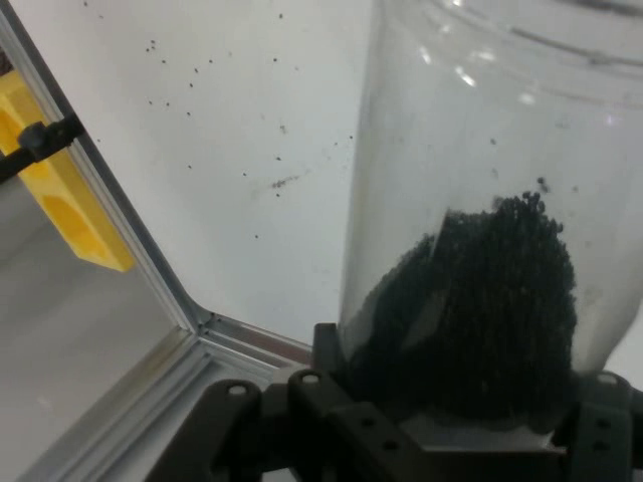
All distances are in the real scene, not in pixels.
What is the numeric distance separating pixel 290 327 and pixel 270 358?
23.8 centimetres

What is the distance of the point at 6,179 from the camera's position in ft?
2.143

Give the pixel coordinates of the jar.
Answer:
[502, 152]

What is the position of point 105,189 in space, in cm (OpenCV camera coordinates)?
(-29.4, -7.1, 83.2)

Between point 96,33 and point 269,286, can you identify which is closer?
point 96,33

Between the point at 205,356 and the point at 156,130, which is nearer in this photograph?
the point at 156,130

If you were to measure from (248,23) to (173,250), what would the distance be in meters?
0.375

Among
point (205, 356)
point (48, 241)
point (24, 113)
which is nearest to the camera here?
point (24, 113)

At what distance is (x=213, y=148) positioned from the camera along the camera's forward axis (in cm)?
51.9

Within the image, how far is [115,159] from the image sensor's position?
65.2cm

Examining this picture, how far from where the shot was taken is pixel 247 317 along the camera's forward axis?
705 mm

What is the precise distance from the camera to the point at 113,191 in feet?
2.754

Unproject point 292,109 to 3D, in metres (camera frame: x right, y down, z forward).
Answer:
(-0.020, -0.091, 0.423)

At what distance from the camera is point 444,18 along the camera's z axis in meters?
0.293

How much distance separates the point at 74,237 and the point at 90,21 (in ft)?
1.722

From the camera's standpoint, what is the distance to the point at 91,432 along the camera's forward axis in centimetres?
87.0

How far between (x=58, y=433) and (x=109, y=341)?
0.199 m

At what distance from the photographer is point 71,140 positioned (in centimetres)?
69.0
